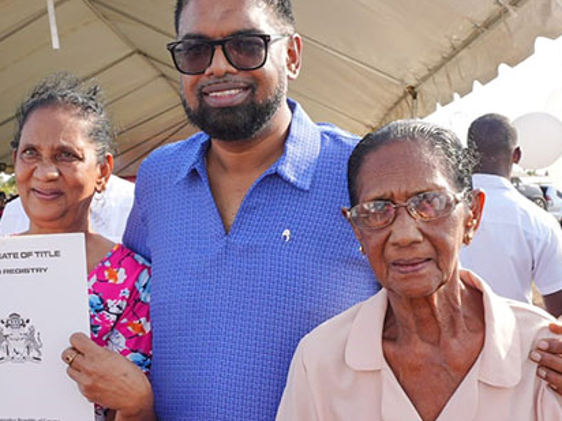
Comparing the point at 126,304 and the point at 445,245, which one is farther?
the point at 126,304

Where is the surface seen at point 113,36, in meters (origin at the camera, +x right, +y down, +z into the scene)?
(-2.01, -2.08, 8.12)

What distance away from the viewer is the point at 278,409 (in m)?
1.41

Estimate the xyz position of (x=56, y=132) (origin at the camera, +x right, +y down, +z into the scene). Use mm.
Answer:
(-560, -194, 1663)

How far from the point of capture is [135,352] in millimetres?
1662

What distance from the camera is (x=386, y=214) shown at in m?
1.33

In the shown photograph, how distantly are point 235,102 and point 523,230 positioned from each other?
2449 millimetres

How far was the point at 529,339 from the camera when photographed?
1353mm

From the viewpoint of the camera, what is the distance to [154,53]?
29.1ft

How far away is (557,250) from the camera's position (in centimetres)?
366

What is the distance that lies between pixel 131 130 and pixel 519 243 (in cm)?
1030

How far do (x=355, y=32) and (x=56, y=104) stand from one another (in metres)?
4.50

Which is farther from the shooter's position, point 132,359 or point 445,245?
point 132,359

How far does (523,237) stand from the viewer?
143 inches

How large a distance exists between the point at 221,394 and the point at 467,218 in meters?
0.65

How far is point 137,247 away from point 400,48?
176 inches

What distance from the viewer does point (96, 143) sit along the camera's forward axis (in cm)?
177

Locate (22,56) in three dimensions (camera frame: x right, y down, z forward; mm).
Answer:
(-3022, -1799, 7819)

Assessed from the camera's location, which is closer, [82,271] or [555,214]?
[82,271]

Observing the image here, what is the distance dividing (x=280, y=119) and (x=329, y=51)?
5.20m

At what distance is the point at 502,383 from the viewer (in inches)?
50.6

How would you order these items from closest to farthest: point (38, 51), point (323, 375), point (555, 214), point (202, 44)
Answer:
point (323, 375), point (202, 44), point (38, 51), point (555, 214)

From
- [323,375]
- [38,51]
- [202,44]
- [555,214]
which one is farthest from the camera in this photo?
[555,214]
